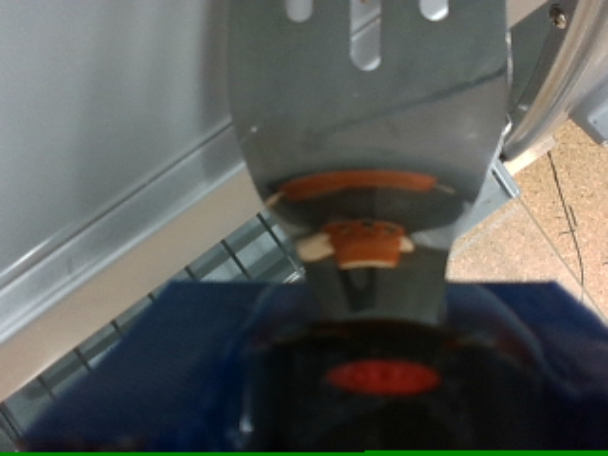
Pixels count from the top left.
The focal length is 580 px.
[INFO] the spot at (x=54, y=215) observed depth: 12.4 cm
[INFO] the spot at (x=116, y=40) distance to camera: 12.6 cm
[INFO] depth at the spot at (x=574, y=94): 23.3 cm
